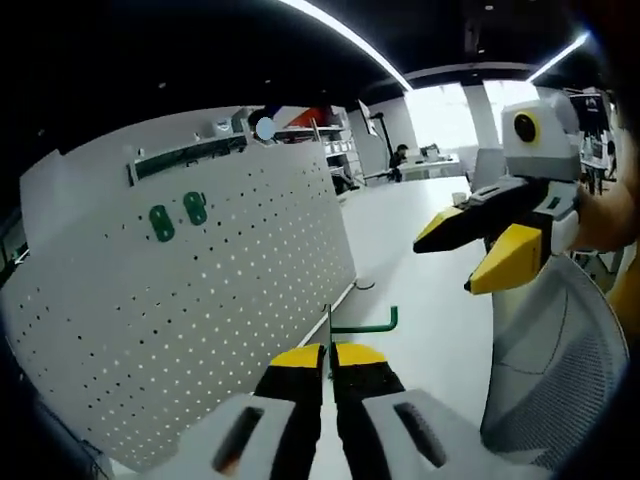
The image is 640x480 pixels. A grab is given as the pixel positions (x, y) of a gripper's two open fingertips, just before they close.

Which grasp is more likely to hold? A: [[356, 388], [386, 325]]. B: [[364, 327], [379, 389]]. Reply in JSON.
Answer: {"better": "B", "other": "blocked"}

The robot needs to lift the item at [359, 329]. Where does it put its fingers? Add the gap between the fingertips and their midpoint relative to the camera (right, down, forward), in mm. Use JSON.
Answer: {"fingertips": [[349, 341], [400, 369]], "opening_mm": 45, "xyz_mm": [33, 72, 122]}

